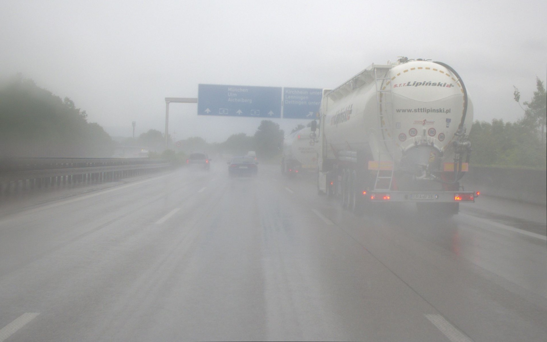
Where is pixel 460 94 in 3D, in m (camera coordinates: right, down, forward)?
(4.06, -1.56, 20.97)

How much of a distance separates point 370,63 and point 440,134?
2.15 m

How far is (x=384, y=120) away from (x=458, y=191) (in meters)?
2.24

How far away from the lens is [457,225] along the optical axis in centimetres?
2130

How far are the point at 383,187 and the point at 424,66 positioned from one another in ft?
9.00

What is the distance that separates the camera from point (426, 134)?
20935mm

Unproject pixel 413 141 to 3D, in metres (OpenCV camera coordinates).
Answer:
(3.06, -0.56, 21.03)

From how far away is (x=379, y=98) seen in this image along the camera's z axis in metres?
21.4

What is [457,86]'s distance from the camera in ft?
69.0

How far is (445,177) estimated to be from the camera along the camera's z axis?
21349 mm

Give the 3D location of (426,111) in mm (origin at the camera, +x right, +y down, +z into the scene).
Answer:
(3339, -1205, 20996)

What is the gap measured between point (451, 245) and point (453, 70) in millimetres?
3766

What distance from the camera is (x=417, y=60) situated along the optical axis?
69.0 feet

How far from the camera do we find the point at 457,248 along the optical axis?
2096cm

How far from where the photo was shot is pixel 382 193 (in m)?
21.3

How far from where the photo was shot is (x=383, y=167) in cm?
2140

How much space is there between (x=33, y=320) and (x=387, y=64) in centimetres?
1365

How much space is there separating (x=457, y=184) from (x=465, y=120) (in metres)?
1.41
